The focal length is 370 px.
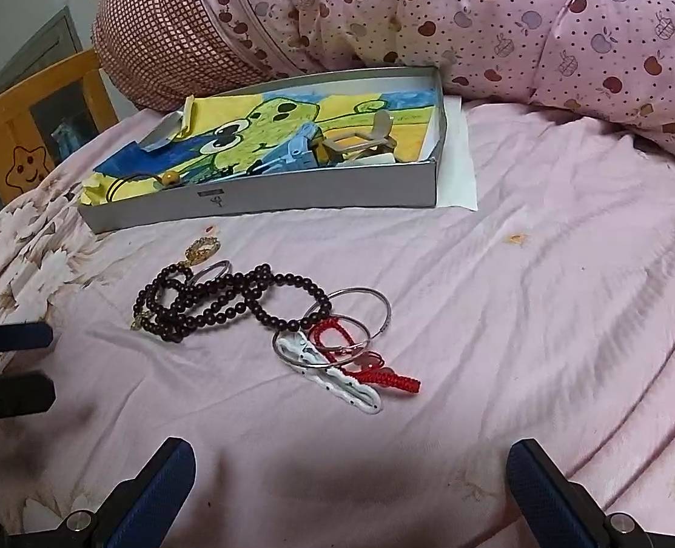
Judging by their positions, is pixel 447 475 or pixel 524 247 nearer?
pixel 447 475

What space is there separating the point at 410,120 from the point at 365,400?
0.974ft

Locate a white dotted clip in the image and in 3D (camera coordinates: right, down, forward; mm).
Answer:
[345,386], at (3, 46, 149)

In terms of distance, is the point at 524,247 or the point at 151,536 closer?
the point at 151,536

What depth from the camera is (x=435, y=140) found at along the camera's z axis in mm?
307

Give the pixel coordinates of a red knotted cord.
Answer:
(381, 377)

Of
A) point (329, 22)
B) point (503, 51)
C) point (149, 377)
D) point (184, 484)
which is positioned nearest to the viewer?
point (184, 484)

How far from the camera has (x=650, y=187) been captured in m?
0.215

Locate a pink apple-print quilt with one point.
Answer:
[557, 16]

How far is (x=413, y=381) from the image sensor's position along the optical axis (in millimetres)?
137

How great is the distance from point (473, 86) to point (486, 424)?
378mm

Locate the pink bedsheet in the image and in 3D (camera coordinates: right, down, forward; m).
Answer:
(557, 302), at (0.105, 0.010, 0.157)

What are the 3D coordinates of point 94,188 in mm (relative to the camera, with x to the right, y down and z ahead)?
(-258, -103, 333)

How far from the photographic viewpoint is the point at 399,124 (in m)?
0.345

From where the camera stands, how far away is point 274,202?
0.266 meters

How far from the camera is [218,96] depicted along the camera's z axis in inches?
18.06

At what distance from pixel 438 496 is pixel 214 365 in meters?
0.118

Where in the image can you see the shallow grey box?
[285, 193]

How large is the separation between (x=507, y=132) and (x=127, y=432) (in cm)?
37.5

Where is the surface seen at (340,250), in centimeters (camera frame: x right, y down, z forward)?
(0.2, -1.4, 21.8)

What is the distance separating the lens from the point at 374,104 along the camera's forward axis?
39.4 centimetres

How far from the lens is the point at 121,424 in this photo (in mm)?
152
